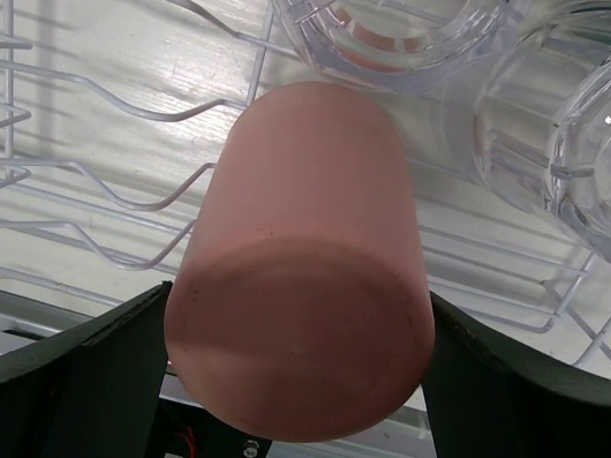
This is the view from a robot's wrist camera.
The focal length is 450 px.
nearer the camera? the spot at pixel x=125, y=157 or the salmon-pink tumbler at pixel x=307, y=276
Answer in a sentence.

Checking the spot at pixel x=125, y=157 against the salmon-pink tumbler at pixel x=307, y=276, the one with less depth is the salmon-pink tumbler at pixel x=307, y=276.

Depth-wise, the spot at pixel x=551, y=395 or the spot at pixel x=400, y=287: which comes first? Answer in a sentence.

Checking the spot at pixel x=551, y=395 against the spot at pixel x=400, y=287, the one with less depth is the spot at pixel x=551, y=395.

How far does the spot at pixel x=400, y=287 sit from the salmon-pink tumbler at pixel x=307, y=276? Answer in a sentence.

The Euclidean distance from the salmon-pink tumbler at pixel x=307, y=276 to the spot at pixel x=400, y=287 measures 2.0 cm.

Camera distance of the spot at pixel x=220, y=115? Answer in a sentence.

The camera sees the spot at pixel x=220, y=115 at a depth of 23.4 cm.

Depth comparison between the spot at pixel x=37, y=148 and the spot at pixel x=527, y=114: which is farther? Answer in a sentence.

Out of the spot at pixel x=37, y=148 and the spot at pixel x=527, y=114, the one further from the camera is the spot at pixel x=37, y=148.

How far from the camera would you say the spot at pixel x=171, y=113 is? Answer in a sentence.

The spot at pixel x=171, y=113 lies at roughly 23.5 cm from the camera.

